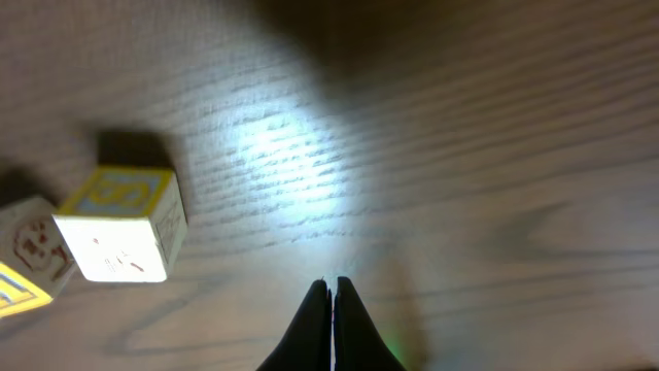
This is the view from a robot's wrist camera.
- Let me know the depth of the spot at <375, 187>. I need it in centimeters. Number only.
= 14.0
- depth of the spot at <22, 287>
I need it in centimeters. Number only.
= 12.1
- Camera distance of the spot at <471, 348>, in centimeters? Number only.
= 22.7
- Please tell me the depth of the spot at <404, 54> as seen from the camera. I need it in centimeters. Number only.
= 10.9
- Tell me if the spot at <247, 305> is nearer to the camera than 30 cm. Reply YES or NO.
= YES
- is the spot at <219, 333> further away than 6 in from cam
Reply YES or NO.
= YES
